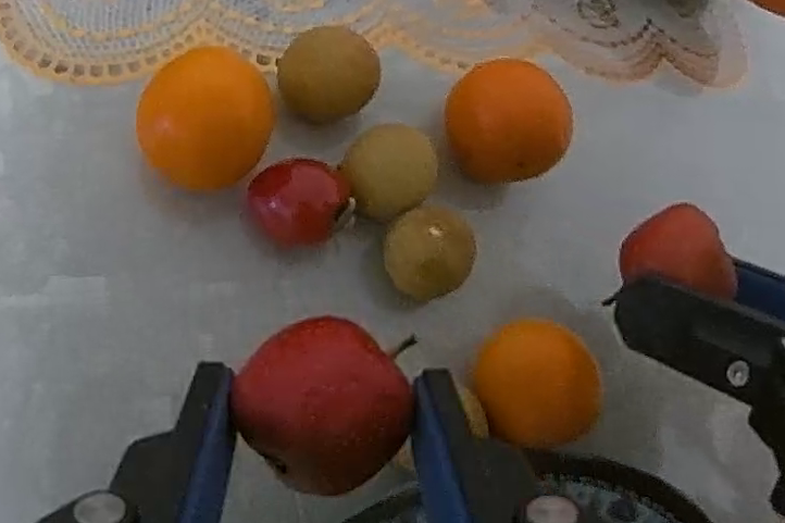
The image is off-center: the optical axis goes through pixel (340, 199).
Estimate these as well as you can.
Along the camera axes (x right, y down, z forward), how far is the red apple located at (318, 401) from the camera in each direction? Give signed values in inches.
0.0, 1.2, 4.2
